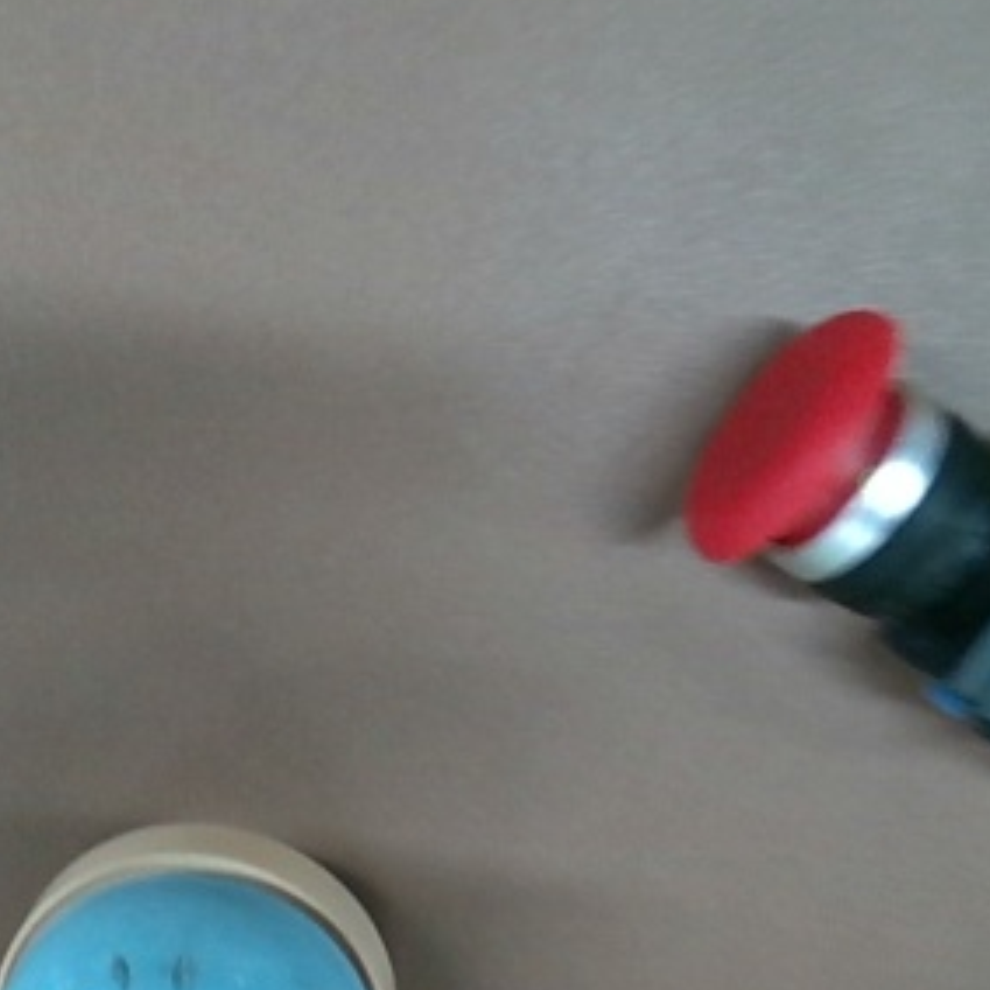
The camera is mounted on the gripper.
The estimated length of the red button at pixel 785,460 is 37 millimetres.
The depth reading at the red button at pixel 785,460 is 171 millimetres.
